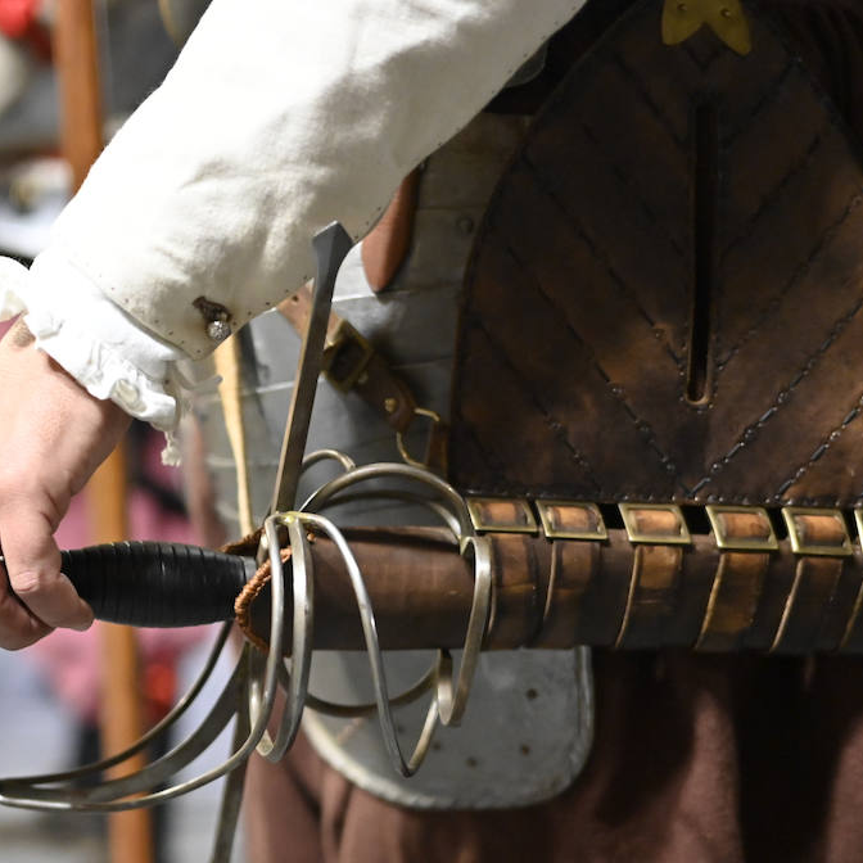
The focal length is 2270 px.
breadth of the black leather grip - 4 centimeters
